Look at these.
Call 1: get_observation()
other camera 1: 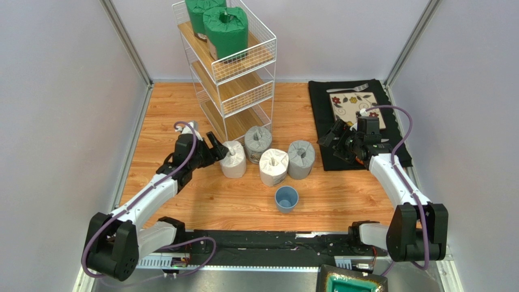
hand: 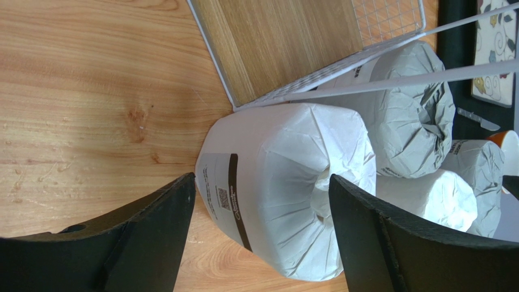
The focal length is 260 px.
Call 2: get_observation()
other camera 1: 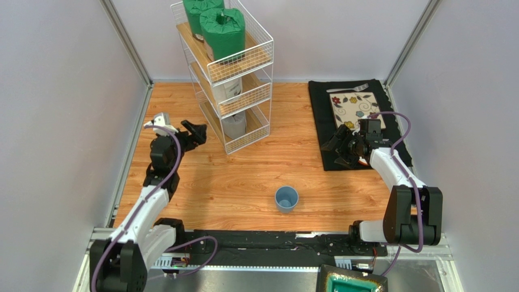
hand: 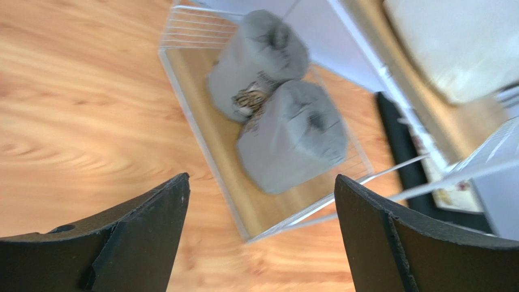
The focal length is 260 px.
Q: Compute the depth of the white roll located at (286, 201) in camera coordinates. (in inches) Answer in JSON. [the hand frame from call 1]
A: {"answer_in": 5.5}
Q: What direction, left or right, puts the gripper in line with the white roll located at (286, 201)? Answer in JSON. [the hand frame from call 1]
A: {"answer": "right"}
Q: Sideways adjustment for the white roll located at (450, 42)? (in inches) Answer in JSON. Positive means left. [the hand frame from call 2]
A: {"left_in": -4.5}
